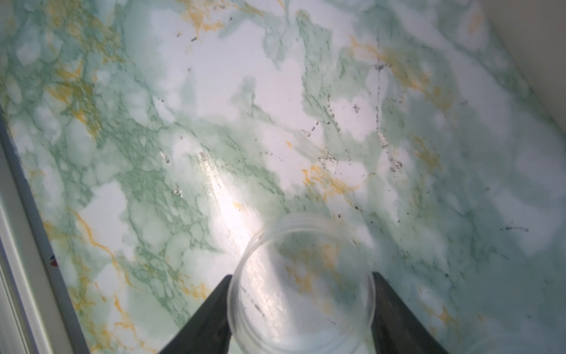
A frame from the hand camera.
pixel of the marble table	column 214, row 122
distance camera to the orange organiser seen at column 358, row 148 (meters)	not in frame
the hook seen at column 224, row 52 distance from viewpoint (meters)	not in the image
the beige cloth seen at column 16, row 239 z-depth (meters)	not in frame
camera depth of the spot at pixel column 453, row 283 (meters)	0.116
